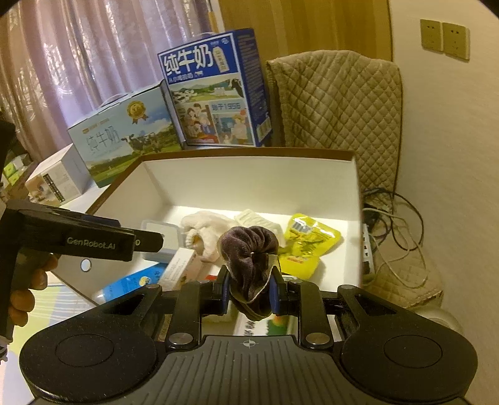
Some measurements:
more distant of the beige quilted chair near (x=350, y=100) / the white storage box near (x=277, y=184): The beige quilted chair
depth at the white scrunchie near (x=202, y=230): 0.295 m
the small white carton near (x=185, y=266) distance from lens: 0.280 m
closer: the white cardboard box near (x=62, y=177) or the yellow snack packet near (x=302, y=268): The yellow snack packet
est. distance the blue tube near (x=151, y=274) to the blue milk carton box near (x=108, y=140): 0.390 m
